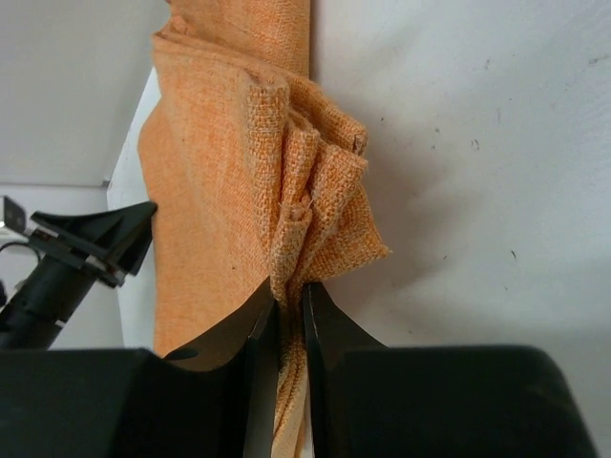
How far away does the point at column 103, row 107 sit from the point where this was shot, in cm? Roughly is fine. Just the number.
57

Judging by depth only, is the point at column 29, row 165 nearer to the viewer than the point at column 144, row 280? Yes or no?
no

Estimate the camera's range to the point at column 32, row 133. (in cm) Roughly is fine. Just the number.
58

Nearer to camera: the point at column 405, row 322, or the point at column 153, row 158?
point at column 405, row 322

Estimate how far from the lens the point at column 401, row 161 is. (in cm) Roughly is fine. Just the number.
17

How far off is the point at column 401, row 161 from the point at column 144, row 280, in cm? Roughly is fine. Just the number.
48

